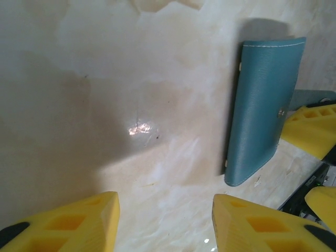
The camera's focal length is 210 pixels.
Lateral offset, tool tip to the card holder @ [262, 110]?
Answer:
Looks like 0.066m to the right.
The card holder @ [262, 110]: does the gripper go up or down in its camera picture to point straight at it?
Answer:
Looks like up.
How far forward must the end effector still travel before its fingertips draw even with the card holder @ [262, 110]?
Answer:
That'd be 0.063m.
